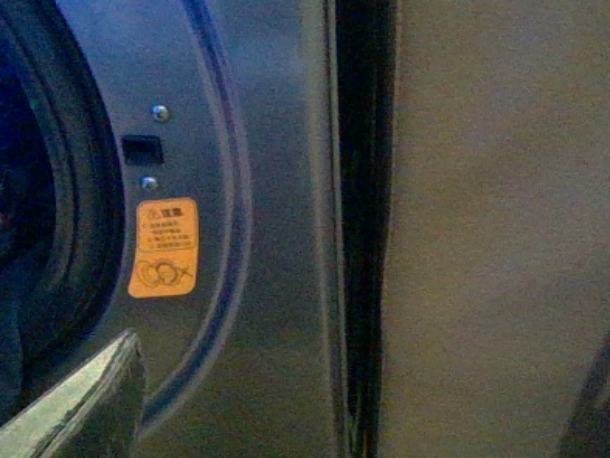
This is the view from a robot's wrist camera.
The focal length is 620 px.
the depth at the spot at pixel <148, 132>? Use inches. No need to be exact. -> 11
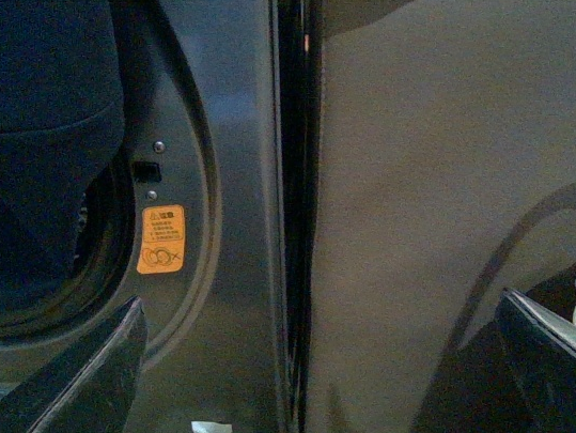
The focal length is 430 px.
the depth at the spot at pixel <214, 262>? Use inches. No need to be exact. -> 13
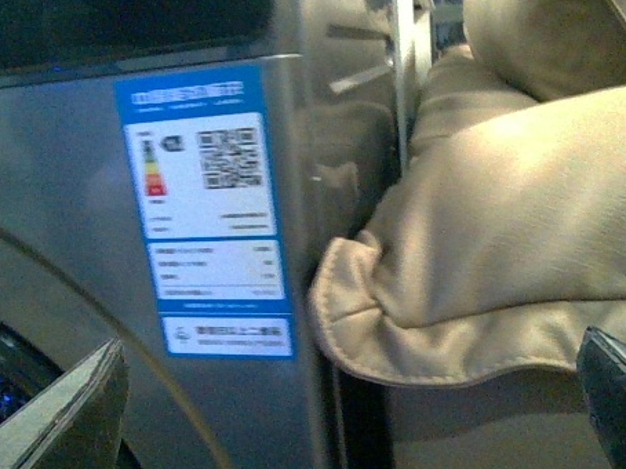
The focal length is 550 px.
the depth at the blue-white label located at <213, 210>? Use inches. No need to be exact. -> 9
